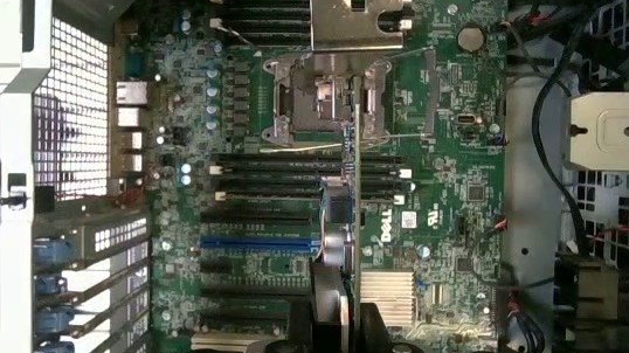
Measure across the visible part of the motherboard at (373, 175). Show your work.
True size ≈ 29.0 cm
Edges: (142, 175), (503, 175)
Size in the image = 503 − 142 = 361 px
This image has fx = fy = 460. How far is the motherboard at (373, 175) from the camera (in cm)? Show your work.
Depth = focal length × true size ÷ size in the image = 460 × 29.0 ÷ 361 = 37.0 cm
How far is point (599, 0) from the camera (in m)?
0.321
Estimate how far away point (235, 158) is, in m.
0.370
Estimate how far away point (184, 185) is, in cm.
37.9
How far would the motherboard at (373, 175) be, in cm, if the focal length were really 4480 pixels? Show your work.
Depth = focal length × true size ÷ size in the image = 4480 × 29.0 ÷ 361 = 359.9 cm
